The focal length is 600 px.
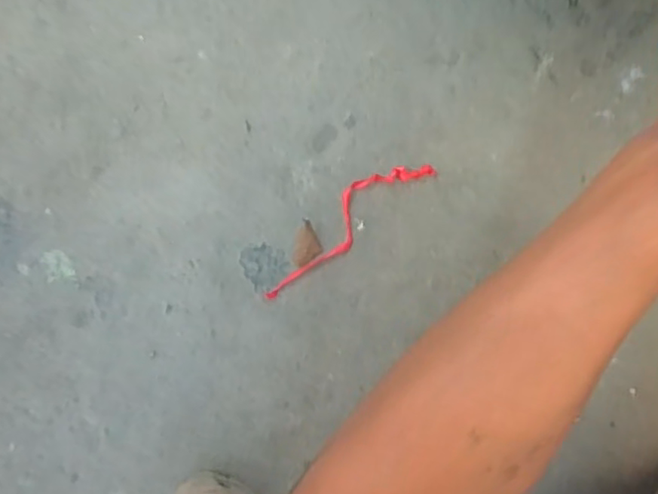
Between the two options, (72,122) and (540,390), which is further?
(72,122)

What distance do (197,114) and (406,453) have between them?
0.430m

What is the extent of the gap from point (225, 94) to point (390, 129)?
0.169m

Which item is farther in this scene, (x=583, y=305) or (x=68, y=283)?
(x=68, y=283)

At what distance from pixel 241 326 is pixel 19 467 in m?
0.260

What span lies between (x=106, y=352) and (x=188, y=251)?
12.8cm

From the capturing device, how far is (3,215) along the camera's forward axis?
573 millimetres

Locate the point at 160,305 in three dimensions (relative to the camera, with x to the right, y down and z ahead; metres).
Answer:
(-0.167, 0.058, 0.586)

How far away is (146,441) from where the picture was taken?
0.575 metres

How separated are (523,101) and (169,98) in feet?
1.167

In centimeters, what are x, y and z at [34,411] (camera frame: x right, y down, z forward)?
(-29.3, 16.3, 57.8)

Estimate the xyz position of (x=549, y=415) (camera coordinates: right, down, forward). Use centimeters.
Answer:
(9.6, 7.4, 27.1)

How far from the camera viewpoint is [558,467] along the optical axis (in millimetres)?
621

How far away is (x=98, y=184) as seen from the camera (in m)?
0.587

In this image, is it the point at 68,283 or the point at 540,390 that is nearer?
the point at 540,390

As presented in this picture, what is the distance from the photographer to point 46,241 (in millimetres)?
576

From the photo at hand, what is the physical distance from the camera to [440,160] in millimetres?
617

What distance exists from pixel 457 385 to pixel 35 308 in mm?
460

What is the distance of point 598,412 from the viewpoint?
2.052ft

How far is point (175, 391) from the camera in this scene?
22.99 inches

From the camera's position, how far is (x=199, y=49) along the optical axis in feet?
1.934
